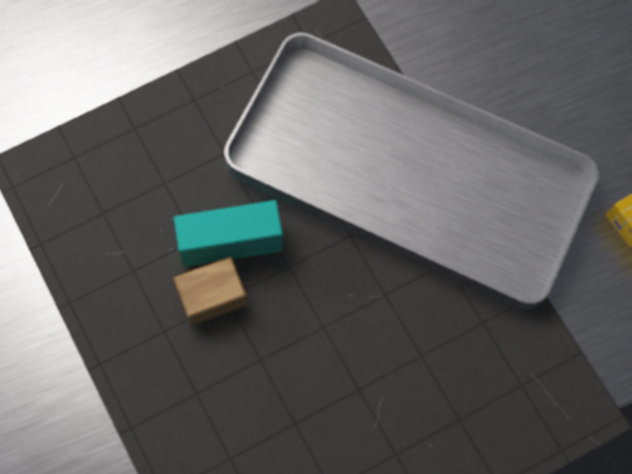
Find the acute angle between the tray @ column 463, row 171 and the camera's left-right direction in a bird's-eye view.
around 26 degrees
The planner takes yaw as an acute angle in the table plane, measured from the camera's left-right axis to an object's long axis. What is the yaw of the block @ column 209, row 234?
around 11 degrees
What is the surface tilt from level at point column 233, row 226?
around 0 degrees
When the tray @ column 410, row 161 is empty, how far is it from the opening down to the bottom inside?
around 2.0 cm
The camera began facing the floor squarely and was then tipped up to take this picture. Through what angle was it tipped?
around 20 degrees
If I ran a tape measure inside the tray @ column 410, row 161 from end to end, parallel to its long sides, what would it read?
around 26.6 cm
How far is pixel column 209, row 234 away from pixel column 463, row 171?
around 21.4 cm
